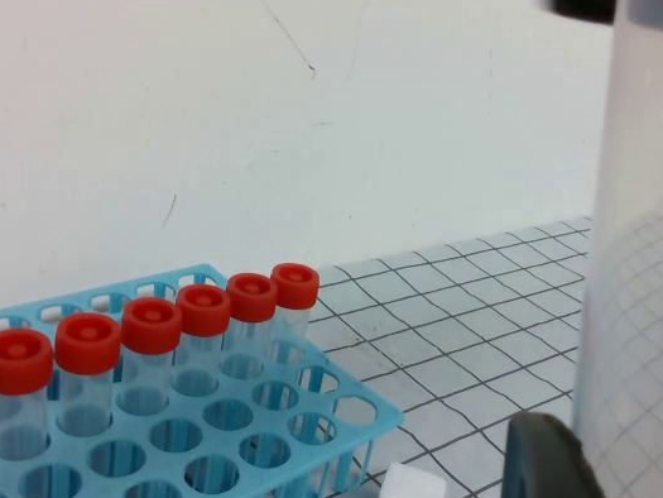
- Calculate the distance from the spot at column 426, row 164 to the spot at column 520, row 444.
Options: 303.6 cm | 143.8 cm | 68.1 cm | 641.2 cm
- 68.1 cm
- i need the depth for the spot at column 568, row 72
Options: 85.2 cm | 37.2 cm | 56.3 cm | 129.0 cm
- 85.2 cm
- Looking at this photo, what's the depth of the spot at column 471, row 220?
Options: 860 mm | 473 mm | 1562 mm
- 860 mm
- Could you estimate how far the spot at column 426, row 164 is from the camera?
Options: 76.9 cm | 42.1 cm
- 76.9 cm
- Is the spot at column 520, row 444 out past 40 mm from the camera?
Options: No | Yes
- Yes
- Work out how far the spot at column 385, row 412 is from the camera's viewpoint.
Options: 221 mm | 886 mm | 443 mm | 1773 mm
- 443 mm
